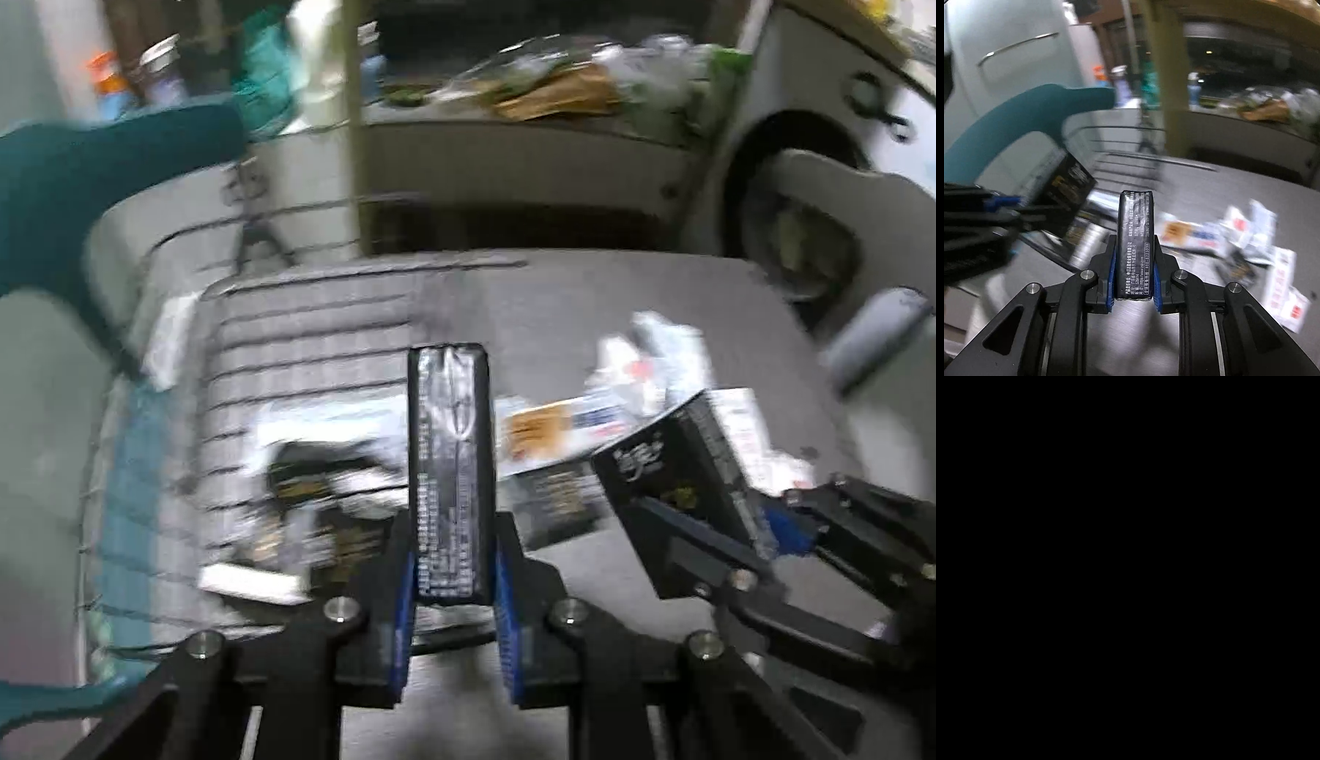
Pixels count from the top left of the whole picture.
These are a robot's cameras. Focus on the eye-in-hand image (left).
(1) The cluttered counter at (564, 92) is how far from the camera?
1. 41.1 cm
2. 82.7 cm
3. 20.4 cm
4. 166.4 cm
Solution: 2
(2) At what distance from the camera does the spot at (445, 626) appear?
1. 26.6 cm
2. 16.8 cm
3. 10.6 cm
Solution: 1
(3) Checking: how far is the black tissue pack at (451, 473) from my camera right now?
1. 11.4 cm
2. 6.9 cm
Solution: 1
